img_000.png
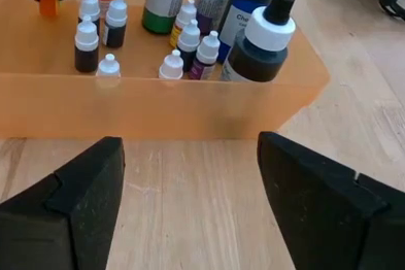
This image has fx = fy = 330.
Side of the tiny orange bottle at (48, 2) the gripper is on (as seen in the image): right
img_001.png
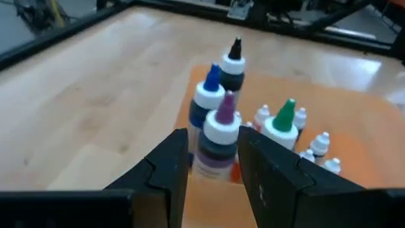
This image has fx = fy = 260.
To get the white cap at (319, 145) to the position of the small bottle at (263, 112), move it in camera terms 0.049 m left, 0.032 m up and 0.040 m forward.
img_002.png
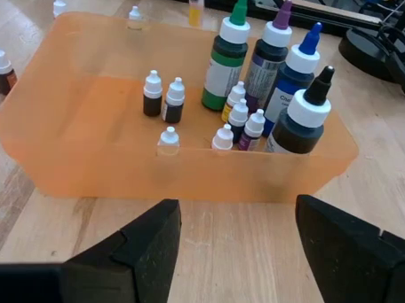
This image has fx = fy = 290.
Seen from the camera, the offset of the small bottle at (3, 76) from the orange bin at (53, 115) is 0.055 m left, 0.039 m up and 0.014 m forward.
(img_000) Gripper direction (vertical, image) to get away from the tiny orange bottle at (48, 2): down.
